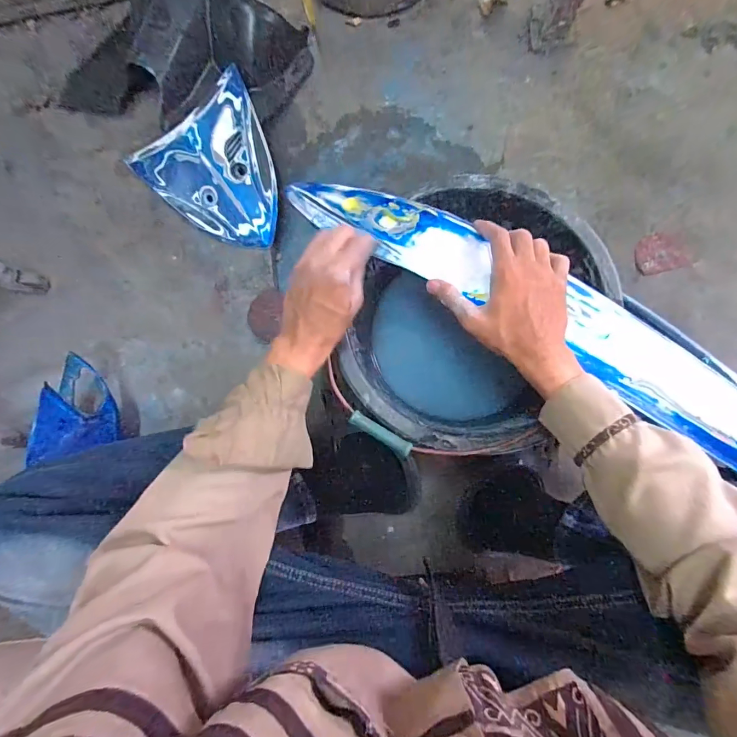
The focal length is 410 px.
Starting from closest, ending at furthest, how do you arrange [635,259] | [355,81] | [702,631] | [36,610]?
[702,631] < [36,610] < [635,259] < [355,81]

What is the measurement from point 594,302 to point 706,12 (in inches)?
31.91

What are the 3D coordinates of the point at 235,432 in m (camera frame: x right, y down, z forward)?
(-0.119, 0.057, 0.361)

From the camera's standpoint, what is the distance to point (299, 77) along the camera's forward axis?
798 millimetres

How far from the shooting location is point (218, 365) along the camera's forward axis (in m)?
0.704

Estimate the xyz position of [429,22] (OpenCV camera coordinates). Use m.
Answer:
(0.122, -0.692, 0.812)

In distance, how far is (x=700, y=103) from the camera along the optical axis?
2.380 feet

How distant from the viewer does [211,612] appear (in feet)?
1.011

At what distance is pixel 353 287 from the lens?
42.5 cm

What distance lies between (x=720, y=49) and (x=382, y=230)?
831 mm

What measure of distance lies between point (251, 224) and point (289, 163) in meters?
0.148

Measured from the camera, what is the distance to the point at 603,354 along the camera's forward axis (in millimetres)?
431

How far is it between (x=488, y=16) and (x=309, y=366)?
2.778ft

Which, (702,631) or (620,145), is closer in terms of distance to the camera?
(702,631)

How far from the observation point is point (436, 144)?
2.542 feet

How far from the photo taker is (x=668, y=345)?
1.401 ft

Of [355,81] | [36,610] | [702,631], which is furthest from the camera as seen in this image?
[355,81]

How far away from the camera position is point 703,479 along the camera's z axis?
0.318 metres

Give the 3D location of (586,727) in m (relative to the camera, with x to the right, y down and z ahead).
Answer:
(0.135, 0.224, 0.253)

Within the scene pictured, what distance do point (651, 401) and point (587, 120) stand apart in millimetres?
594

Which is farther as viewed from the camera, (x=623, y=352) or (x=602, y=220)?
(x=602, y=220)

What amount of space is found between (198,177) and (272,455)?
0.596 metres

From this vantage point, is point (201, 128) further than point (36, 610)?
Yes
